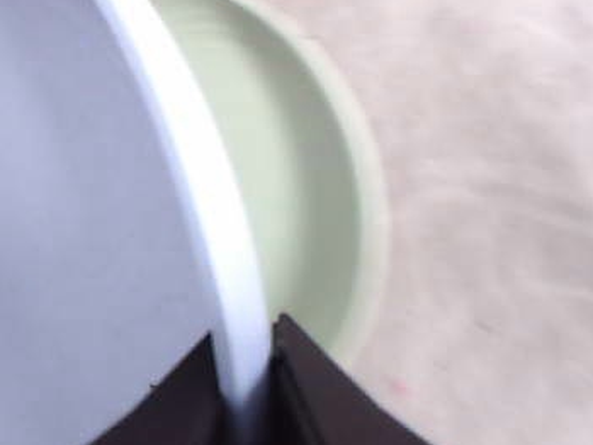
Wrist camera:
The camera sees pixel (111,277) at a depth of 16.1 centimeters.
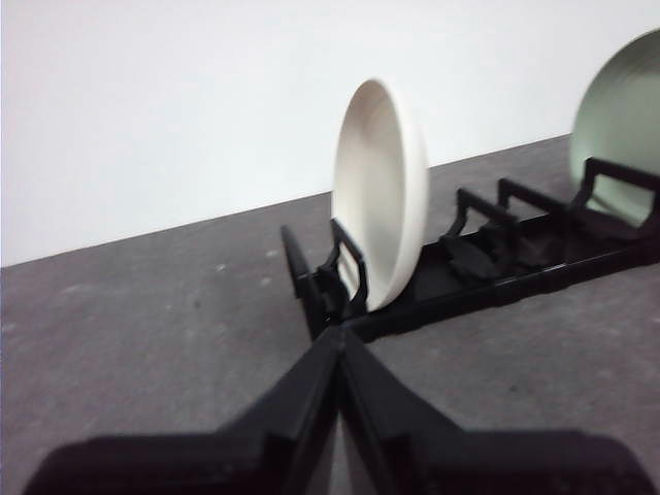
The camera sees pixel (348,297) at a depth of 42.4 centimeters.
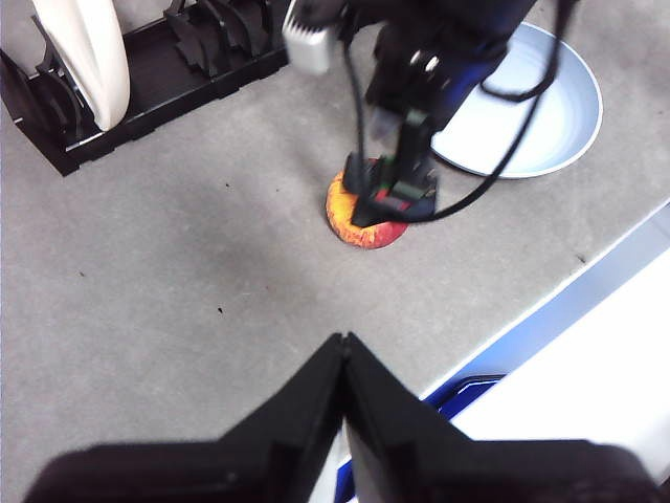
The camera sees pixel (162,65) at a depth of 49.5 centimeters.
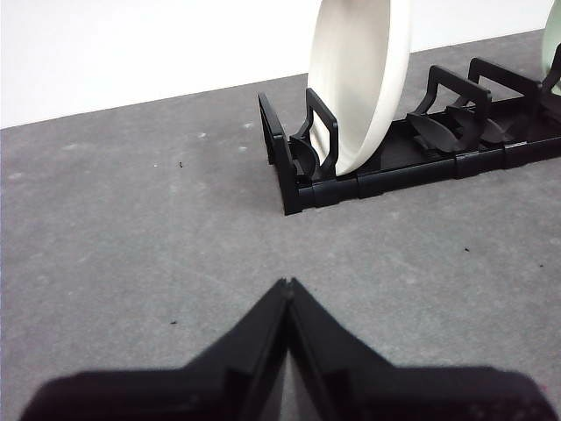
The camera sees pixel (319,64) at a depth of 44.0 centimeters.
